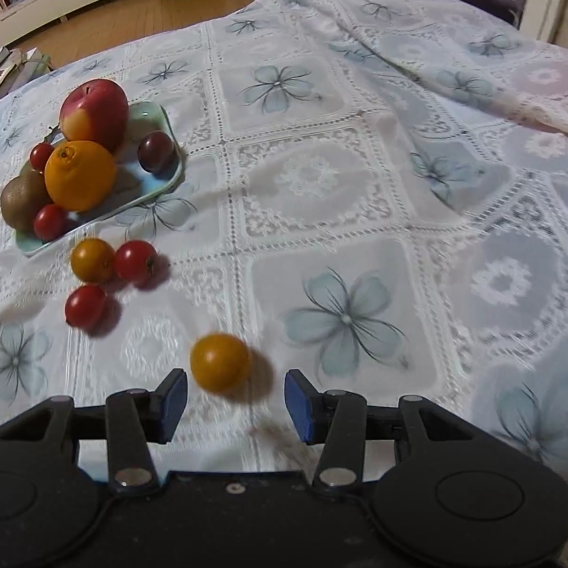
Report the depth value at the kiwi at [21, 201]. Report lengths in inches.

The camera is 11.2 inches from the kiwi at [21, 201].

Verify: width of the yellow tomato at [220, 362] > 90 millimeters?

Nope.

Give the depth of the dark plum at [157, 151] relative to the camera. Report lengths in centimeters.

29.2 centimeters from the camera.

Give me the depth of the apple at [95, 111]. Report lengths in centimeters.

Approximately 28.0 centimeters.

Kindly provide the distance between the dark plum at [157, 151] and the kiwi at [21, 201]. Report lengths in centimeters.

It comes to 14.3 centimeters.

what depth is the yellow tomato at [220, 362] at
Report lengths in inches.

About 7.7 inches.

